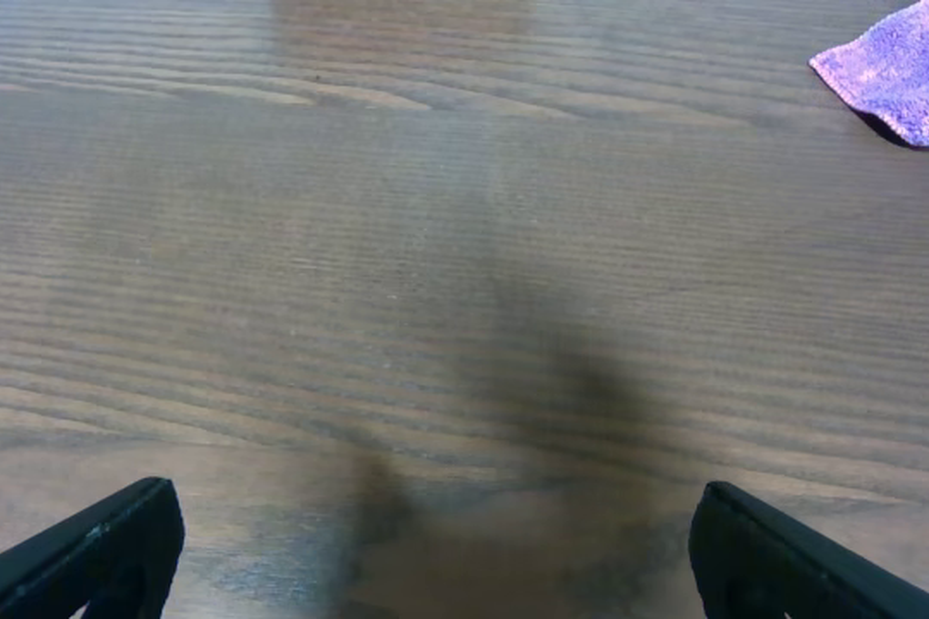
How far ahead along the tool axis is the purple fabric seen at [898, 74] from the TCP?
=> Approx. 0.230 meters
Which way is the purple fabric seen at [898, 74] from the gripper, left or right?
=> Right
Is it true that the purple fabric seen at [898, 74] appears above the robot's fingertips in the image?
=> Yes
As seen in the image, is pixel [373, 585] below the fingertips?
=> Yes
